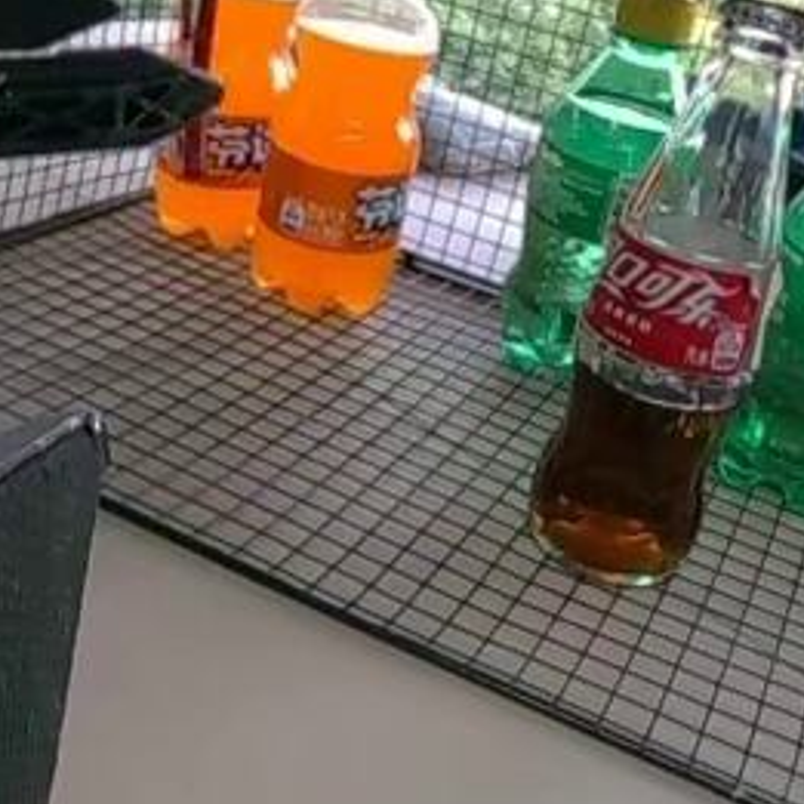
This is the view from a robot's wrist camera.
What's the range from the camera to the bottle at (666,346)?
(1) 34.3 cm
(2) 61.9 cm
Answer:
(1)
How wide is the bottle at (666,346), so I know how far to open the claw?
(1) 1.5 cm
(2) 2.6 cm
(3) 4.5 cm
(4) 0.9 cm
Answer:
(3)
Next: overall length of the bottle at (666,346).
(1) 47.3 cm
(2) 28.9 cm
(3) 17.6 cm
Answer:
(3)
